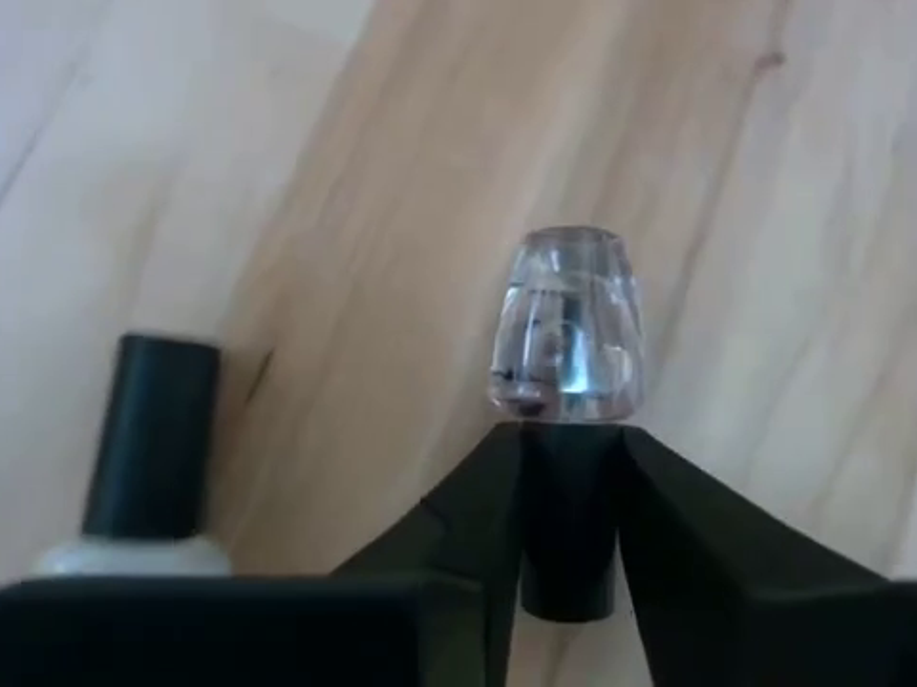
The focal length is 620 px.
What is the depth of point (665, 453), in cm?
9.2
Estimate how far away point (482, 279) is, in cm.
10.7
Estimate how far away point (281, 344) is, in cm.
10.2
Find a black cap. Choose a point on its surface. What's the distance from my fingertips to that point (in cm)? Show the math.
Where the fingertips would meet: pixel (571, 452), depth: about 10.9 cm
Black cap: pixel (148, 487), depth: about 8.9 cm
Ahead = object depth - fingertip depth = 8.9 - 10.9 = -2.0 cm
Right of the fingertips: about -6.3 cm
Down from the fingertips: about 0.2 cm
Distance = sqrt(ahead^2 + right^2 + down^2) = sqrt((-2.0)^2 + (-6.3)^2 + 0.2^2) = 6.6 cm
